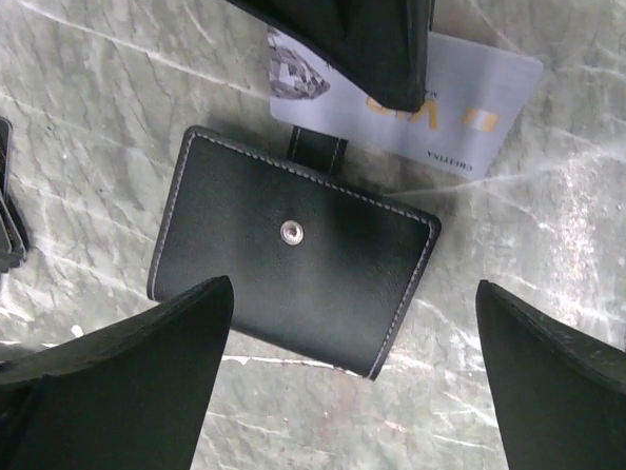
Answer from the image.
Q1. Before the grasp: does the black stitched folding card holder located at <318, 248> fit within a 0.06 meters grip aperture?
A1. No

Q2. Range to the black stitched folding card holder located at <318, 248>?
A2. Approx. 0.180 meters

